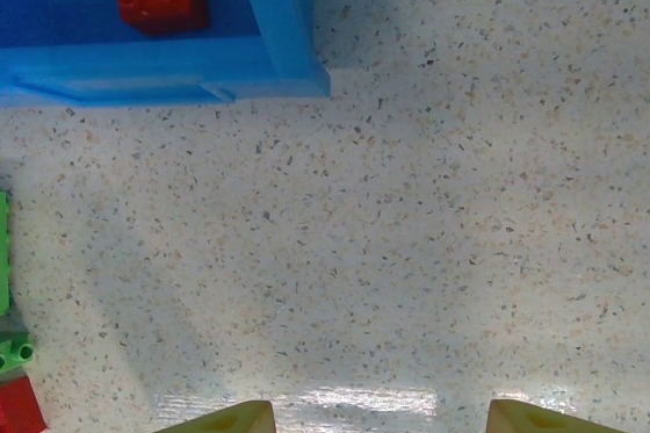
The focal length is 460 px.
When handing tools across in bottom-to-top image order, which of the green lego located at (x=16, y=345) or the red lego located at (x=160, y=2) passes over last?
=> the red lego
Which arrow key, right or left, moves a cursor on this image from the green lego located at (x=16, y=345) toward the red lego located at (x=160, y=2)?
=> right
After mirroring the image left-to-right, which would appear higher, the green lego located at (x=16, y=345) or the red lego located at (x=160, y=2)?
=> the red lego
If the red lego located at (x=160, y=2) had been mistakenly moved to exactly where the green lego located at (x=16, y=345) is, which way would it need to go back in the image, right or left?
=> right
